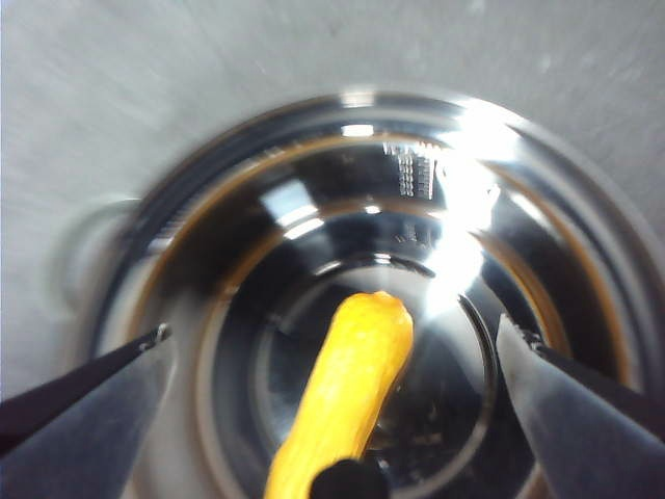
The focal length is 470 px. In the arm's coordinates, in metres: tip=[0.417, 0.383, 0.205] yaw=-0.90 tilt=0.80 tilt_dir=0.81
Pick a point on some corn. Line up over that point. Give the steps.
Corn: pixel (348, 390)
Spot straight below the gripper: (363, 381)
Error right in the image ≈ -0.007 m
Error up in the image ≈ -0.004 m
Image right, in the arm's axes = (cos(yaw), sin(yaw)) = (cos(-0.90), sin(-0.90)) = (0.622, -0.783)
Image up, in the arm's axes = (-sin(yaw), cos(yaw)) = (0.783, 0.622)
Move = error right × image right + error up × image up = -0.007 × (0.622, -0.783) + (-0.004) × (0.783, 0.622) = (-0.007, 0.003) m
Target = tip + move = (0.417, 0.383) + (-0.007, 0.003) = (0.410, 0.386) m
Distance to move = √((-0.007)² + 0.003²) = 0.008 m
Lined up to begin with (within 0.02 m)? 0.008 < 0.02, so yes
